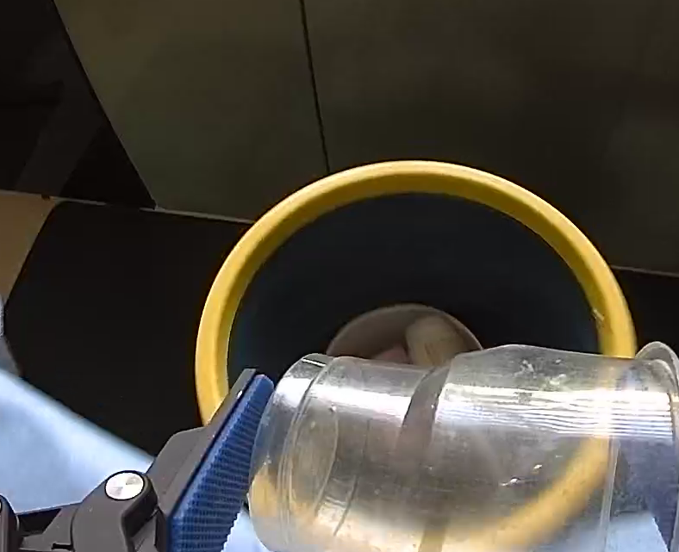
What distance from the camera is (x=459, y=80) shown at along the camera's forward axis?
24.02 inches

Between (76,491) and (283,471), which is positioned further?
(76,491)

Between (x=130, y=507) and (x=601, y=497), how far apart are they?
77mm

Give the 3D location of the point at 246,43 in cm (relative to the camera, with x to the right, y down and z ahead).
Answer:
(-12.9, -29.6, 63.4)

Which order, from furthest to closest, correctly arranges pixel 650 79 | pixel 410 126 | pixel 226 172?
1. pixel 226 172
2. pixel 410 126
3. pixel 650 79

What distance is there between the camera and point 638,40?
483mm

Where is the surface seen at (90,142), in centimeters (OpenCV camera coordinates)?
(-48.4, -24.1, 91.3)

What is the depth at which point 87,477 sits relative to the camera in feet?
0.671

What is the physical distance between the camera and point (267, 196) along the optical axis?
3.089 feet

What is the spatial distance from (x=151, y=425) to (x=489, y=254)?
787 millimetres

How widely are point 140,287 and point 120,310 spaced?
0.215ft

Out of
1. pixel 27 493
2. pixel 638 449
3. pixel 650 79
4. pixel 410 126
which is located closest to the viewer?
pixel 638 449

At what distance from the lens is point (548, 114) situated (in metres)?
0.619

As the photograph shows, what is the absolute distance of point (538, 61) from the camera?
0.553 m

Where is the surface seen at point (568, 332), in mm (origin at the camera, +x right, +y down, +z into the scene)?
(138, 36, 300)

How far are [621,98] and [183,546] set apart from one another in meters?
0.667

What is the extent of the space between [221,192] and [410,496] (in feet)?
3.045

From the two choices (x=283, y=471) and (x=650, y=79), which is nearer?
(x=283, y=471)

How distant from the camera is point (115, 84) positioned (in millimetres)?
757

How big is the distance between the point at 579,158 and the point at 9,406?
714mm

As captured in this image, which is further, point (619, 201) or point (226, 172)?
point (226, 172)

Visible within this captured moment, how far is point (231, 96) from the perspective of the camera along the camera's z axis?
2.394ft

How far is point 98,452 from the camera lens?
0.706ft
